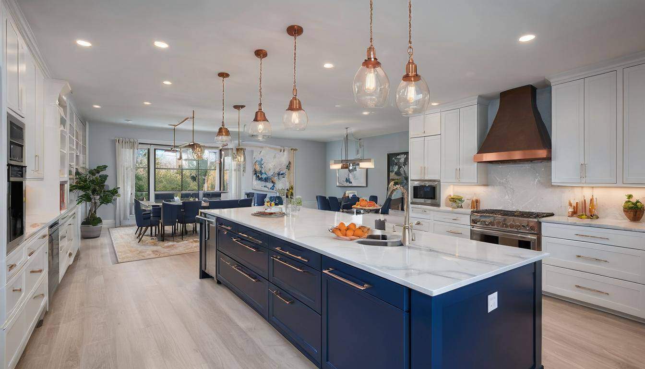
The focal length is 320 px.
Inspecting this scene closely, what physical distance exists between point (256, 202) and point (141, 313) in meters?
5.80

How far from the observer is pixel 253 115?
645cm

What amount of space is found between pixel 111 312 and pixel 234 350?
1530mm

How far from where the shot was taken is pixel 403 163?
849cm

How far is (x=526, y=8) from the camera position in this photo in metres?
2.34

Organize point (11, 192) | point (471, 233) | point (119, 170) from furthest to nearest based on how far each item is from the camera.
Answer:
point (119, 170) > point (471, 233) > point (11, 192)

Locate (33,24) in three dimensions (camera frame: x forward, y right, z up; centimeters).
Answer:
(266, -240, 133)

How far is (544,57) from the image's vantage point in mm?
3244

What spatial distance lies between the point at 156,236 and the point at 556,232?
6.86 metres

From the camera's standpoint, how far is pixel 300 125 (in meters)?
2.69

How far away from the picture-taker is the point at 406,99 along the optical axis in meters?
1.83

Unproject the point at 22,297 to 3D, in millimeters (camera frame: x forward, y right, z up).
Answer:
(2250, -2116, -793)

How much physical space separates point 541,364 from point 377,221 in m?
1.39

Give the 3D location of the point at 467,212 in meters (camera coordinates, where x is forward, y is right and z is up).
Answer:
(4.46, 2.03, -0.39)

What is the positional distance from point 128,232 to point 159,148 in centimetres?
251

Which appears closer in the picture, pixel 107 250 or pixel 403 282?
pixel 403 282

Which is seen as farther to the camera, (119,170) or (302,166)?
(302,166)

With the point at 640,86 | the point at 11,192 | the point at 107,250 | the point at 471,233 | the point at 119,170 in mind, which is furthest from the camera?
the point at 119,170

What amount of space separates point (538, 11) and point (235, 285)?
3.60 meters

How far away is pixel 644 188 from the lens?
131 inches

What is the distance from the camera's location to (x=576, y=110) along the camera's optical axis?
3617 millimetres

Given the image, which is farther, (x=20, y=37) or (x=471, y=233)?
(x=471, y=233)

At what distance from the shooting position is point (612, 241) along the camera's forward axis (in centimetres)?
313
